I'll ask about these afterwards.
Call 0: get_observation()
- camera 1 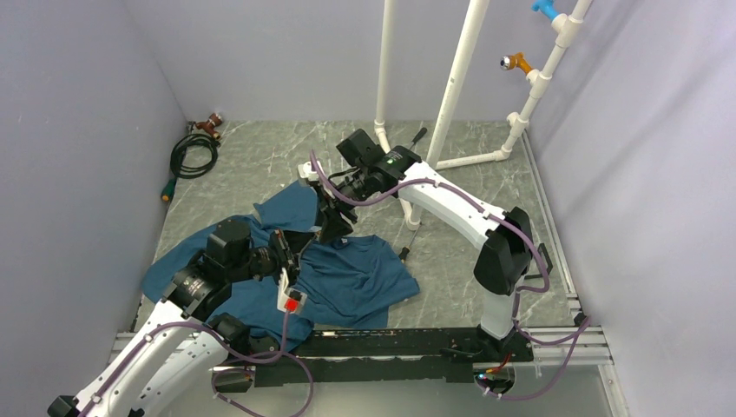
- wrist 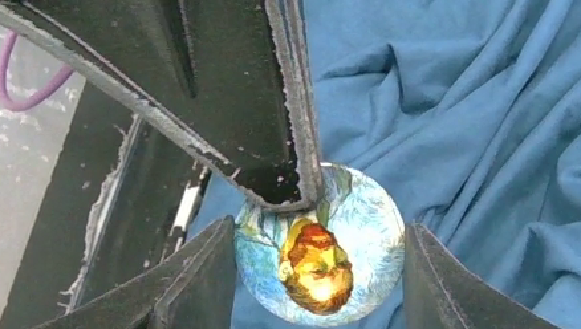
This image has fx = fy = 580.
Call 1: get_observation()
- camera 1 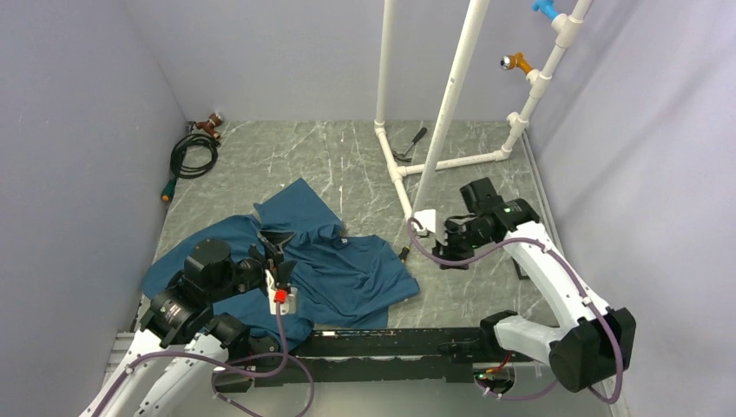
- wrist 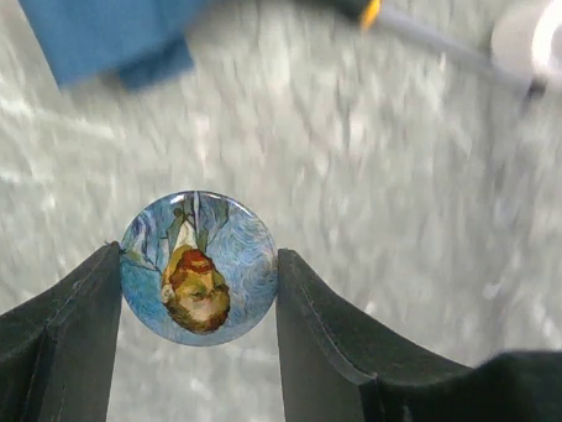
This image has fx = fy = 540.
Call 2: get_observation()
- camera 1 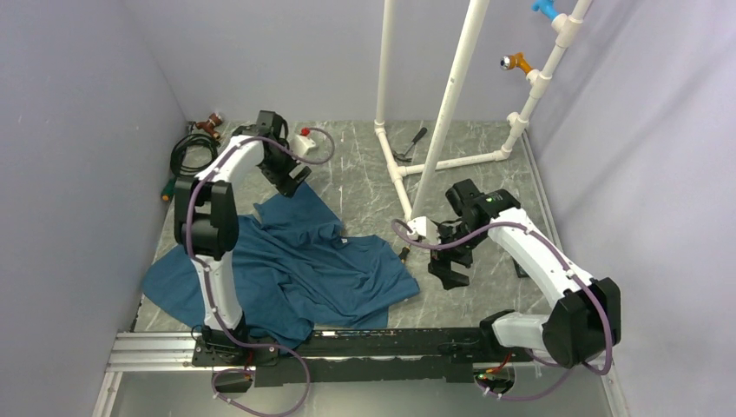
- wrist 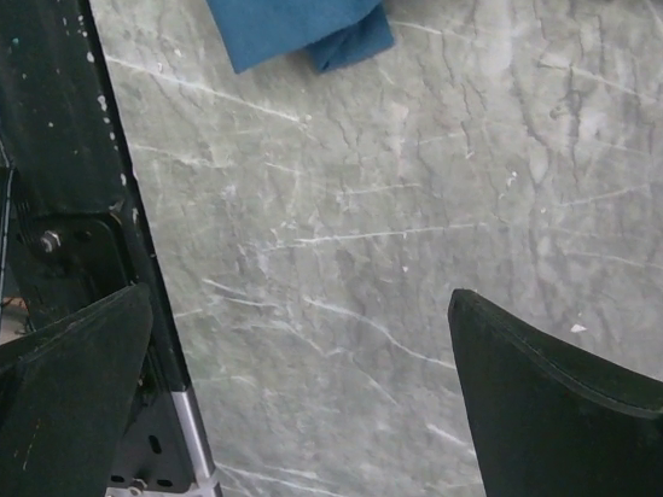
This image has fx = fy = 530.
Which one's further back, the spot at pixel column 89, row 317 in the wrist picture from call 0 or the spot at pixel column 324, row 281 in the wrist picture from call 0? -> spot at pixel column 324, row 281 in the wrist picture from call 0
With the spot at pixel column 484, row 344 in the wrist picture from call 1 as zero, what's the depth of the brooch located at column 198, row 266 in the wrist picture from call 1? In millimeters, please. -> -192
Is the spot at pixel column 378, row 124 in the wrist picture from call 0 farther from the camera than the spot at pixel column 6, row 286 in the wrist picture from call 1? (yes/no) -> yes
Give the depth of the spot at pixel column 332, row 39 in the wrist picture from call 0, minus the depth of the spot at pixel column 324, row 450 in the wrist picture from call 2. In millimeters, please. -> 63
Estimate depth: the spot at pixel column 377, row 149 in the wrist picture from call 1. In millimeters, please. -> 278
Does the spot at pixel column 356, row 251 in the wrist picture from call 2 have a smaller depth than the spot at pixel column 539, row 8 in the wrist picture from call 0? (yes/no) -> yes
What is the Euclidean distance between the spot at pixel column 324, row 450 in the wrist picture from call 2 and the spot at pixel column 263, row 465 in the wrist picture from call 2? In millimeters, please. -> 44
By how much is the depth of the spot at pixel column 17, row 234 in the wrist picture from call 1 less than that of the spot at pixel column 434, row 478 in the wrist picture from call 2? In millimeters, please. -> 54
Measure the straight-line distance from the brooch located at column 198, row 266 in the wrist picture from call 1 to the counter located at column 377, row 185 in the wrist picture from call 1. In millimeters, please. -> 170
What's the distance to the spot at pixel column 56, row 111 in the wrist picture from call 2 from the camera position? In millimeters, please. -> 246
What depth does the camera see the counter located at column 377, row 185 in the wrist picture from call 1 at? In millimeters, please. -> 284
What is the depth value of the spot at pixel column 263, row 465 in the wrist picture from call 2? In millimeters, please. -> 339
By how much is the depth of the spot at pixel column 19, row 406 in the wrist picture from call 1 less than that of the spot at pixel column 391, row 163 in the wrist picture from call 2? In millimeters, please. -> 167
